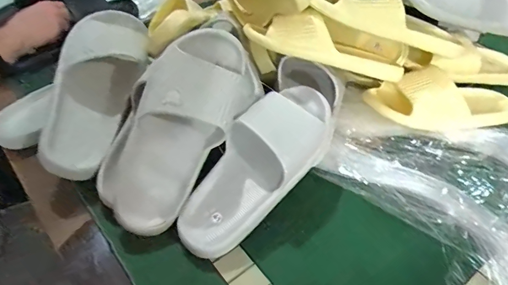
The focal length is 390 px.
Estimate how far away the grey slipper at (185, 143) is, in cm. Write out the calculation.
Edge pixels: (231, 34), (117, 220)
Physical span across the view ≈ 27.2 cm
Apparent span = √((231 − 117)² + (220 − 34)²) = 218 px
Depth = focal length × physical span ÷ apparent span = 390 × 27.2 ÷ 218 = 48.7 cm
